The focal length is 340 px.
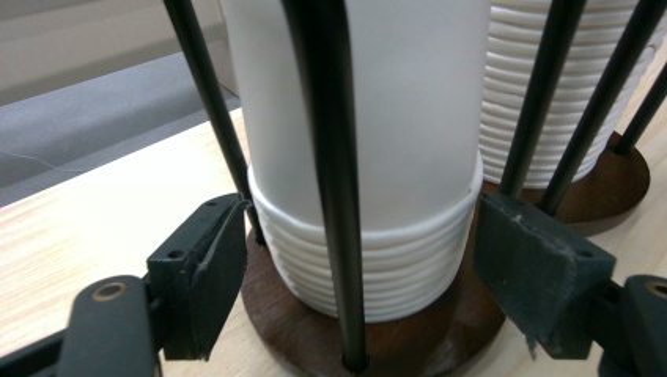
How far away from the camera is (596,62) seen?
11.3cm

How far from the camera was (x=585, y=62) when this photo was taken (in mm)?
113

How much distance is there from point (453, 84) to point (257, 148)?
0.140 ft

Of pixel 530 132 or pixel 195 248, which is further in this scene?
pixel 530 132

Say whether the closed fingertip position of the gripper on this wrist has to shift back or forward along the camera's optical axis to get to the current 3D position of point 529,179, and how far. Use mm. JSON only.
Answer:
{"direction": "forward", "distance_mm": 34}

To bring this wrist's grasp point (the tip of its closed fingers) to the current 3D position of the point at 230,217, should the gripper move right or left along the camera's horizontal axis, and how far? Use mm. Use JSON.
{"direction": "left", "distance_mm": 34}

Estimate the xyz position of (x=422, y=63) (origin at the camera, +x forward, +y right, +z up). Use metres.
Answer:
(0.062, 0.016, 0.023)

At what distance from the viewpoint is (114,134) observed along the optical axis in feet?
5.067

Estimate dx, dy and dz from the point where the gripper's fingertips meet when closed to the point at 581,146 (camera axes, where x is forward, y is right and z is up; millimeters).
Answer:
(4, 76, 22)

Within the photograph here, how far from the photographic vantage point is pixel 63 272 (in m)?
0.158

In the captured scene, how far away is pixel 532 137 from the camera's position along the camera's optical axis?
0.092m

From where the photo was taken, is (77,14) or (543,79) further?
(77,14)

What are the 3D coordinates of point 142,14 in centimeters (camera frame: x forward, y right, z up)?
(122.6, -69.3, 63.1)

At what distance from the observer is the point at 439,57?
6.3 centimetres

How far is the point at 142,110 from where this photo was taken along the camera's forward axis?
1698 millimetres

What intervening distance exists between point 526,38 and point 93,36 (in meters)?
1.482

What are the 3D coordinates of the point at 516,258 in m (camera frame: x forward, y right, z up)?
(0.079, 0.042, -0.016)

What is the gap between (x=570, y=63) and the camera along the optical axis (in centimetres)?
11.4

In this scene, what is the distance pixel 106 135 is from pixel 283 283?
1.764m

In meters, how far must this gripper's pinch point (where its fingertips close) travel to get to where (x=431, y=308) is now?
0.041

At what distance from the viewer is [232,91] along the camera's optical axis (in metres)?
1.774

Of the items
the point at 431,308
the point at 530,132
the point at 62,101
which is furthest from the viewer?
the point at 62,101

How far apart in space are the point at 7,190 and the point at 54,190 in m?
1.527

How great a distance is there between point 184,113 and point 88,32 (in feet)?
1.688

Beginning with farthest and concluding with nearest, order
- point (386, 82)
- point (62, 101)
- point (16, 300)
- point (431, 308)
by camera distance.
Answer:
point (62, 101) → point (16, 300) → point (431, 308) → point (386, 82)

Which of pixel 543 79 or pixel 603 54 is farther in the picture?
pixel 603 54

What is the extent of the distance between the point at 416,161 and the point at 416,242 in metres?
0.024
